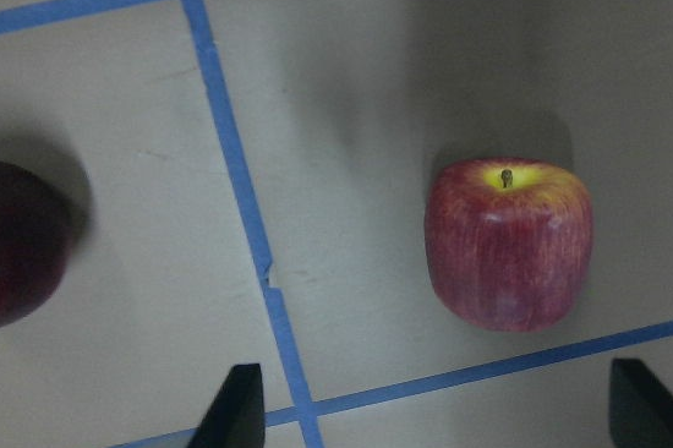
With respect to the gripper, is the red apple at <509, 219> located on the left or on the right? From the hand's current position, the red apple at <509, 219> is to the right.
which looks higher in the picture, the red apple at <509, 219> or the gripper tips The red apple at <509, 219> is higher in the picture.
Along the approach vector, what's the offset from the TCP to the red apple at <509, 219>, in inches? The along-axis distance from the fingertips to the red apple at <509, 219> works out to 2.8 inches.
